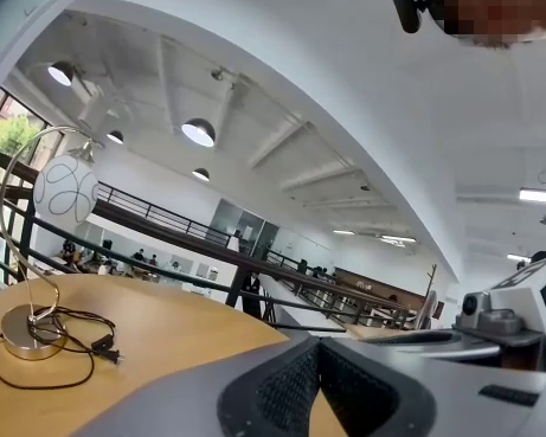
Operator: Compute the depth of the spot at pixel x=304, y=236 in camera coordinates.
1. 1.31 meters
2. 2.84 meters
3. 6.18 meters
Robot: 3
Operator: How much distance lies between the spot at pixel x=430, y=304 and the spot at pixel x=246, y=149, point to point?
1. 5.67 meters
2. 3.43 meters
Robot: 1
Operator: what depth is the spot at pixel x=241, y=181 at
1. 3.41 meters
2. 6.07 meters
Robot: 2
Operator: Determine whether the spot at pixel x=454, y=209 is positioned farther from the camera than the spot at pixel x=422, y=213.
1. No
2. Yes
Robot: 2
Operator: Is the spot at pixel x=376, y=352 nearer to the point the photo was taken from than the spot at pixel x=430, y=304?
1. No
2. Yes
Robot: 2
